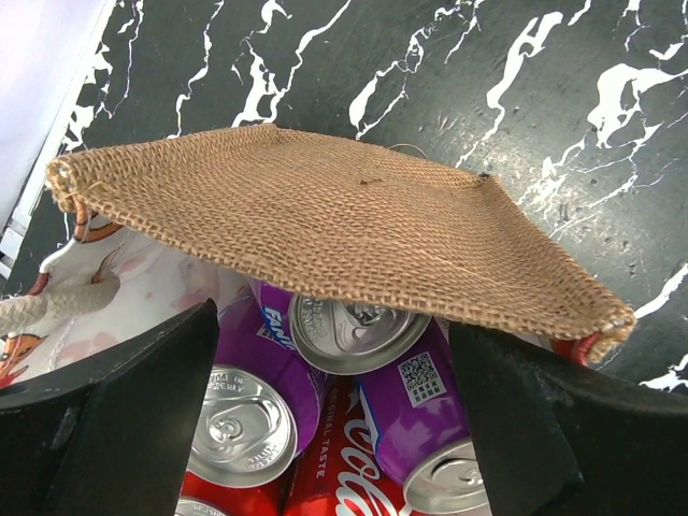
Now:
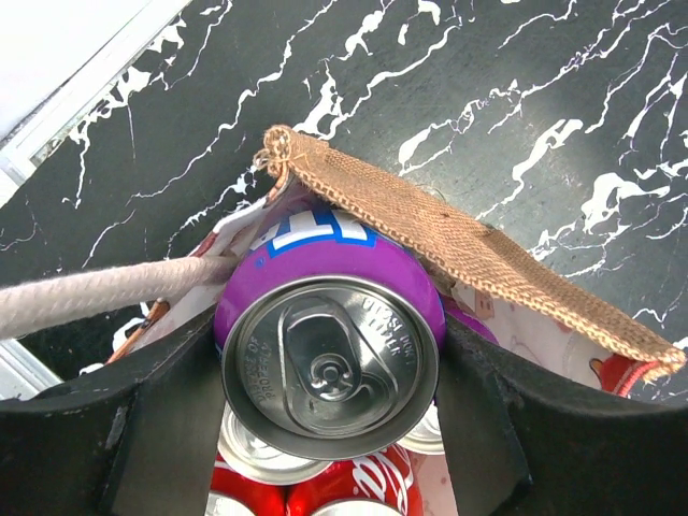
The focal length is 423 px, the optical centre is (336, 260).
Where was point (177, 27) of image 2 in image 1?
[102, 53]
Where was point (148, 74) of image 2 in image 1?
[91, 108]
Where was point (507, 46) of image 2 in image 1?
out of view
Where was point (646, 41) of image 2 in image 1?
out of view
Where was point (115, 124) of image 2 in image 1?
hidden
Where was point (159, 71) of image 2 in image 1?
[99, 101]
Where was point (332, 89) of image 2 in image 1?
[262, 68]
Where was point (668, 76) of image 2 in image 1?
out of view
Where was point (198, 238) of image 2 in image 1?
hidden
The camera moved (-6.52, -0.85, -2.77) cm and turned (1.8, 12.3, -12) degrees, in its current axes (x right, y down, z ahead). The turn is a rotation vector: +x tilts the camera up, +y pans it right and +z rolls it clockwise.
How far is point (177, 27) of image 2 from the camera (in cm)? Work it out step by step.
Same point in image 1: (102, 53)
Lens distortion: small
Without the rotation = (102, 53) rotated by (-1.8, -12.3, 12) degrees = (29, -19)
Parallax in x = 29 - 177 = -148 px
Pixels from centre = 29 - 336 = -307 px
Depth = (focal length * move right - pixels from centre * move ahead) / parallax = (423 * (-6.52) - (-307) * (-2.77)) / (-148) = (-2757.96 - 850.39) / (-148) = -3608.35 / (-148) = 24.4 cm
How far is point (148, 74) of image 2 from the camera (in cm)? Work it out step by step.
Same point in image 1: (91, 108)
Lens distortion: small
Without the rotation = (91, 108) rotated by (-1.8, -12.3, 12) degrees = (0, 36)
Parallax in x = 0 - 148 = -148 px
Pixels from centre = 0 - 336 = -336 px
Depth = (focal length * move right - pixels from centre * move ahead) / parallax = (423 * (-6.52) - (-336) * (-2.77)) / (-148) = (-2757.96 - 930.72) / (-148) = -3688.68 / (-148) = 24.9 cm
